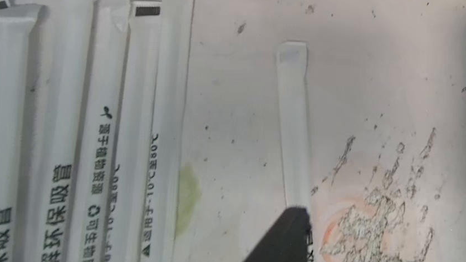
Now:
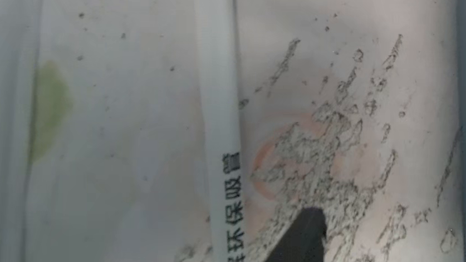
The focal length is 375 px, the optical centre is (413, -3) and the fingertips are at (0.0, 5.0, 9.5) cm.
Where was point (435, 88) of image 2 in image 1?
[464, 174]
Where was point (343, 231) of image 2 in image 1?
out of view
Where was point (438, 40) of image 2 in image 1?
out of view
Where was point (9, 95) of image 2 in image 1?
[164, 190]
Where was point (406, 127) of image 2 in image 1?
[441, 208]
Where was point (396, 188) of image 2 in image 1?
out of view
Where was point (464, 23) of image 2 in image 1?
out of view
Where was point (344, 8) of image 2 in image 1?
[388, 108]
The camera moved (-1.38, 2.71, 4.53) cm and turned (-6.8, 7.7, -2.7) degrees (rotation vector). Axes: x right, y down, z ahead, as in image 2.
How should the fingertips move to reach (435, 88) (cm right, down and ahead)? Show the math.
In image 1: (464, 174)
Lens distortion: small, but non-square pixels can throw off triangulation
Depth ≈ 17.0 cm
Right of the camera ≈ 1.0 cm
Down from the camera ≈ 3.9 cm
Offset = (right, down, depth) - fingertips = (1.0, 3.9, 17.0) - (0.0, 5.0, 9.5) = (1.0, -1.1, 7.5) cm
If I closed now, would that point be between the fingertips? no
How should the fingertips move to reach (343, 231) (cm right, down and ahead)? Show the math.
In image 1: out of view, so can't triangulate
Depth ≈ 14.2 cm
Right of the camera ≈ -2.6 cm
Down from the camera ≈ 8.2 cm
Offset = (right, down, depth) - fingertips = (-2.6, 8.2, 14.2) - (0.0, 5.0, 9.5) = (-2.6, 3.2, 4.7) cm
If I closed now, would that point be between the fingertips? no
